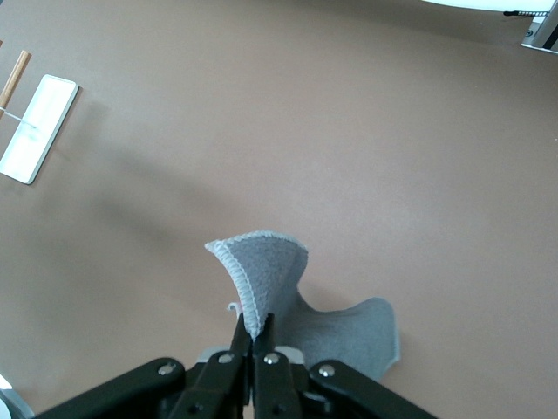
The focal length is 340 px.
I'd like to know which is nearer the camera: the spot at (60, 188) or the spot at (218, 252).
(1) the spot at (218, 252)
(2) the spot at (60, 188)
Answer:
(1) the spot at (218, 252)
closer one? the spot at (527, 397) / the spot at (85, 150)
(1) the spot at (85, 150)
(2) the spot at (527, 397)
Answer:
(2) the spot at (527, 397)
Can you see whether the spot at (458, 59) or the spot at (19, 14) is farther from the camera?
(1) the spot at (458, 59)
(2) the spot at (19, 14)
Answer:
(2) the spot at (19, 14)
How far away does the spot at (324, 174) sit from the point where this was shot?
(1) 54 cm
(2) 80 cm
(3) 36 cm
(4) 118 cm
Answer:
(1) 54 cm
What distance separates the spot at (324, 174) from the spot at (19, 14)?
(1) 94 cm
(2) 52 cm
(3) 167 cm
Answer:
(1) 94 cm
